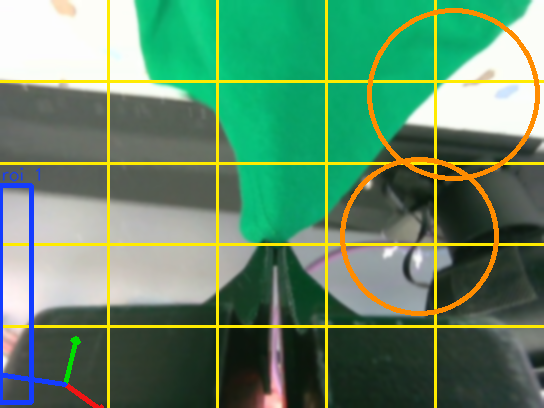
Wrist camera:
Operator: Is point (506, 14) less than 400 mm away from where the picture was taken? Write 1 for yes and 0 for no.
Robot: 1
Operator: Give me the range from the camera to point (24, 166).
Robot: Approx. 269 mm.
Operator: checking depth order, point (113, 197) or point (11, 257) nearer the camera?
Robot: Point (113, 197).
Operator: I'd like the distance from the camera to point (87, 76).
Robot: Approx. 212 mm.
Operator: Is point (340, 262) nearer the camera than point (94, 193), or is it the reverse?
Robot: Point (94, 193).
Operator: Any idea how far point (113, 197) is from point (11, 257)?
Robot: Approx. 203 mm.
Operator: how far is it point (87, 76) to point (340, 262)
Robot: Approx. 280 mm.
